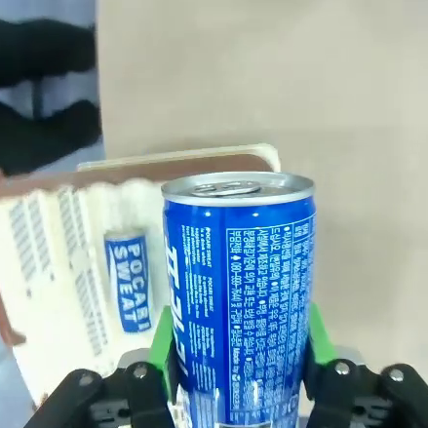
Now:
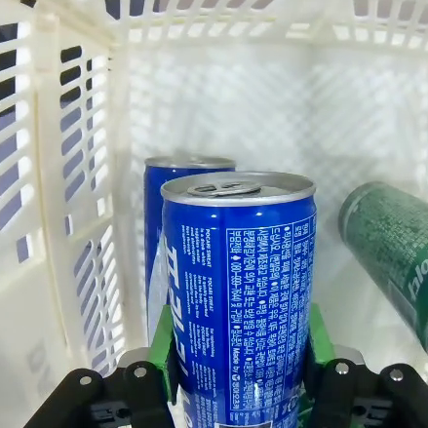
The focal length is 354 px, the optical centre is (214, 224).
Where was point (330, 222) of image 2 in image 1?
hidden
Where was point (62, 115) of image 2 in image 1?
[64, 221]
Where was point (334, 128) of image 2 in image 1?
hidden
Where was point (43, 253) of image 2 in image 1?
[61, 277]
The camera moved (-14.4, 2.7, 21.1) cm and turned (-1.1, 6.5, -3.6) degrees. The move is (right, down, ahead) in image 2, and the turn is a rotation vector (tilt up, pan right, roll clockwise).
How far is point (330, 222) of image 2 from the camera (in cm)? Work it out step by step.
In image 1: hidden, so can't triangulate
Depth ≈ 22.3 cm
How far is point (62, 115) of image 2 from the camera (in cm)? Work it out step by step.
In image 1: (64, 221)
Lens distortion: too large to triangulate
Depth ≈ 14.9 cm
